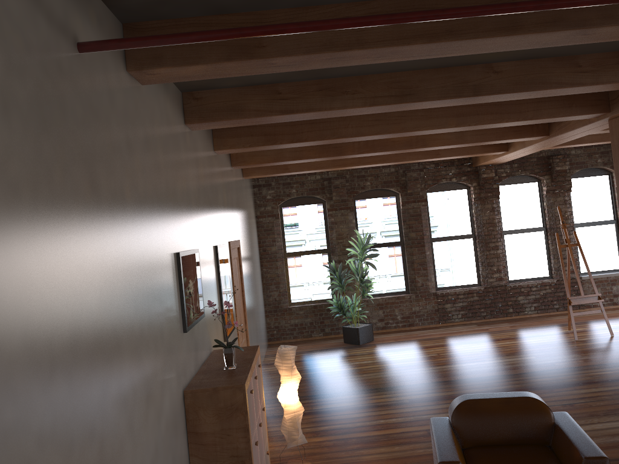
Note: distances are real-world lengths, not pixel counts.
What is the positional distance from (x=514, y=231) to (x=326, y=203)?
3.88 meters

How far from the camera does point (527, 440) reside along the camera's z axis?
13.0 ft

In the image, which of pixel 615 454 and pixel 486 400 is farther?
pixel 615 454

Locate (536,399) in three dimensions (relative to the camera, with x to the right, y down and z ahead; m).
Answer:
(1.72, 1.45, 4.05)

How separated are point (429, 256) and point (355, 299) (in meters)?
1.77

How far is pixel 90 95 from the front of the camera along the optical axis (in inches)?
93.1

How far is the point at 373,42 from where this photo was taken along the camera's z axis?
2.94 metres

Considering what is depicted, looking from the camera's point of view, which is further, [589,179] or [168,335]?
[589,179]

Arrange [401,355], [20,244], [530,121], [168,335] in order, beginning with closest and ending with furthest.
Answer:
1. [20,244]
2. [168,335]
3. [530,121]
4. [401,355]

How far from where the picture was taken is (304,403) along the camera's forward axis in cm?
673

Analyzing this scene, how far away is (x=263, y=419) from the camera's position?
4413 mm

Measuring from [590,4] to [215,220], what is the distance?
3990mm

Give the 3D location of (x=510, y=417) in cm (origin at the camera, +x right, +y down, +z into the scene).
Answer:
(150, 157, 401)

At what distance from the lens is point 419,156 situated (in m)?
8.84

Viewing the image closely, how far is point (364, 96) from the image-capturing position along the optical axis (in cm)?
441

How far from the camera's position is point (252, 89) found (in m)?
4.40

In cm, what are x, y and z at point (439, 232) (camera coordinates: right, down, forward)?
(265, 51, 1089)

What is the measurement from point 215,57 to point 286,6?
474 millimetres

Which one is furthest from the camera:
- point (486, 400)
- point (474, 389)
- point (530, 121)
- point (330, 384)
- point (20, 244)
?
point (330, 384)

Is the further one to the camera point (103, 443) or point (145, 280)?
point (145, 280)

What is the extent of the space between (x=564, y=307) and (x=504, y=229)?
1.91 metres

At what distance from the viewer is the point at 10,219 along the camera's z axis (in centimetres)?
161

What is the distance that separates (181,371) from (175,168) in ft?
4.62
